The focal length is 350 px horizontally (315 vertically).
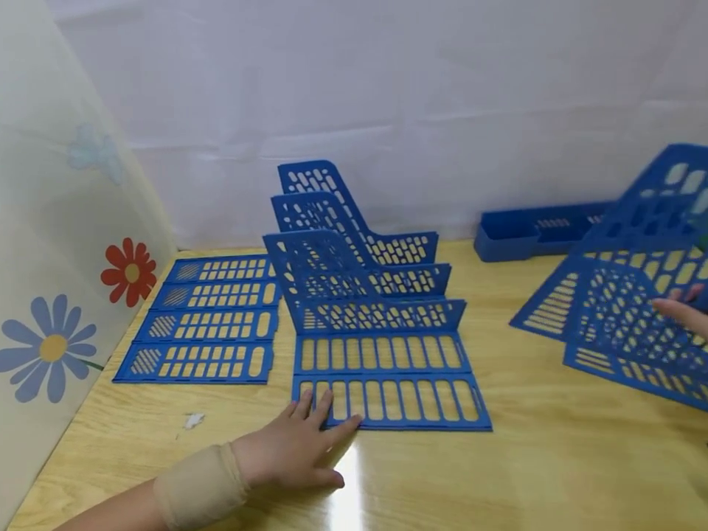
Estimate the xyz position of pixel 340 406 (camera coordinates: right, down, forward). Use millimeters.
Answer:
(-19, 214, 477)

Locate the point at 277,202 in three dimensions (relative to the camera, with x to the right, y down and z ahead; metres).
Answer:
(-0.102, -0.093, 0.451)

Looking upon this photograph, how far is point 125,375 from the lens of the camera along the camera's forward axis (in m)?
0.515

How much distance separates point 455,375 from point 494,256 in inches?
10.35

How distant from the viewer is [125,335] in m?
0.578

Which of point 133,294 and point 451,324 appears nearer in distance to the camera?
point 451,324

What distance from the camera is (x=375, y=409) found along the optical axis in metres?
0.477

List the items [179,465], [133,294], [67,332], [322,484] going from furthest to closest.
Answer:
[133,294] → [67,332] → [322,484] → [179,465]

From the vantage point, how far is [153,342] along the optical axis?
565mm

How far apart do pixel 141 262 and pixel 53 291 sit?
200mm

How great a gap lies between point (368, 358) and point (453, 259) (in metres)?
0.299

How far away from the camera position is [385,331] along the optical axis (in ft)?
1.855

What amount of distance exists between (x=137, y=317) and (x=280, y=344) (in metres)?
0.301

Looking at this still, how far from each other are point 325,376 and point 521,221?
1.451 feet

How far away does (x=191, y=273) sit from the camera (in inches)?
27.89

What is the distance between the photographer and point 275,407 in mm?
482

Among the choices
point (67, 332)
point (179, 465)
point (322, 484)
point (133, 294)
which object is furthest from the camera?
point (133, 294)

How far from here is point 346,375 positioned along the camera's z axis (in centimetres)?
51.4

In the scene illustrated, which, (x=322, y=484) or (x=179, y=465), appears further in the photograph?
(x=322, y=484)

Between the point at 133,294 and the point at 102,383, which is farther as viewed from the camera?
the point at 133,294

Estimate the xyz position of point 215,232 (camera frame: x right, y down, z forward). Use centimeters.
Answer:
(-29.3, -7.9, 70.0)

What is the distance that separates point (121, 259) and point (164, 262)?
0.139m

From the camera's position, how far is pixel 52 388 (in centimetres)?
43.6
